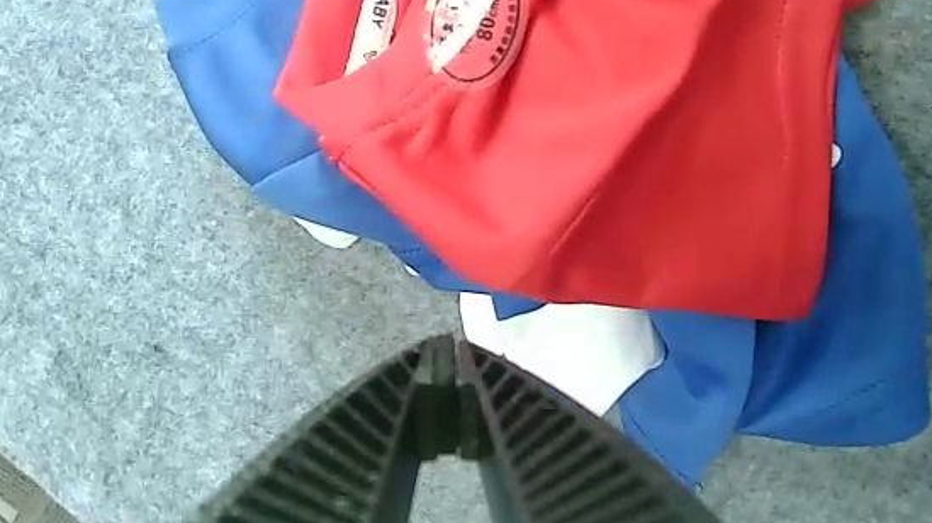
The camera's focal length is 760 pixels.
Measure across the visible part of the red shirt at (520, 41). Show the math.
Physical size ≈ 15.1 cm
Endpoints: (301, 22), (832, 68)
Size in the image = sqrt((832 - 301)^2 + (68 - 22)^2) = 533 px
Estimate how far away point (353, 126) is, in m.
0.183
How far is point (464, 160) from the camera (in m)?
0.188
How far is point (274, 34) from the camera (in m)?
0.239
